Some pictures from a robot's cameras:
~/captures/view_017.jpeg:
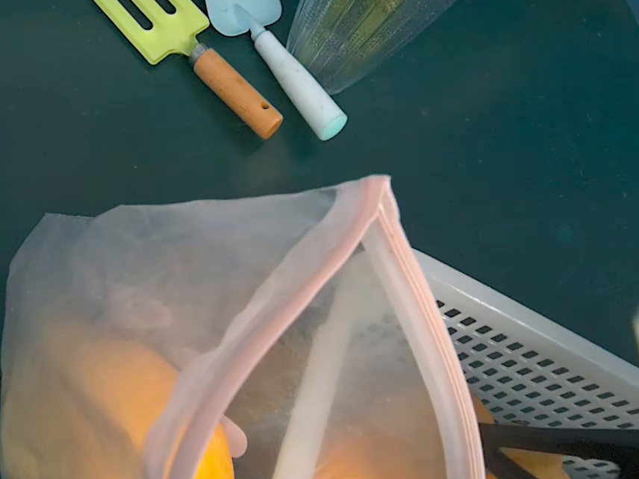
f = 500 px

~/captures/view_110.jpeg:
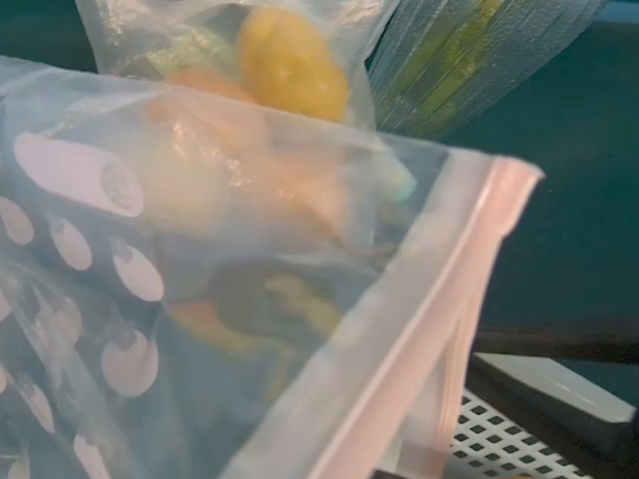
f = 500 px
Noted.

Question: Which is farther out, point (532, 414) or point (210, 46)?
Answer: point (210, 46)

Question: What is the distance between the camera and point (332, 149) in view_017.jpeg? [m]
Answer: 0.420

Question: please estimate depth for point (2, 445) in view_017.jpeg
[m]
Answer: 0.231

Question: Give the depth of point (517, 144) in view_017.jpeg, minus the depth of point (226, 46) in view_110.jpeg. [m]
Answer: 0.203

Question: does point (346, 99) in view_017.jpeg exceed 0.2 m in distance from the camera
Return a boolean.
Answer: True

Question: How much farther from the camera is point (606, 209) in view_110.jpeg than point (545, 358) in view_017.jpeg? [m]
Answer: 0.182

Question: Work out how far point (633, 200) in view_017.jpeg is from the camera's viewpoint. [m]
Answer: 0.569

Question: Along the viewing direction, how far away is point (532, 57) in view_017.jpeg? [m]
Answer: 0.574

